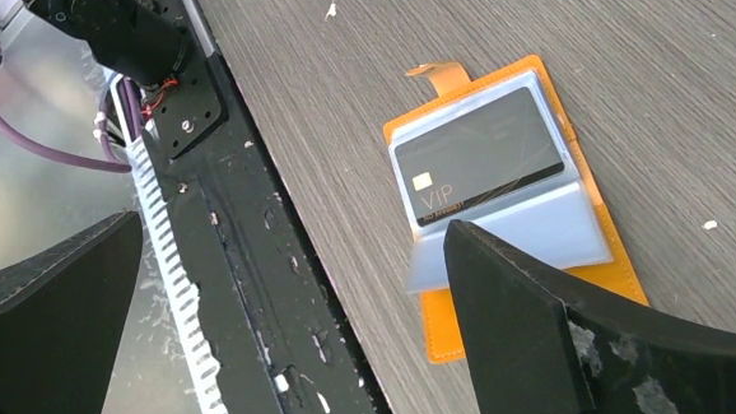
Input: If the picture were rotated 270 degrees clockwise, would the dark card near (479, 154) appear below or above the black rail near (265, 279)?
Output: above
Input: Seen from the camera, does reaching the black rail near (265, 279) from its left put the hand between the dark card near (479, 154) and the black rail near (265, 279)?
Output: no
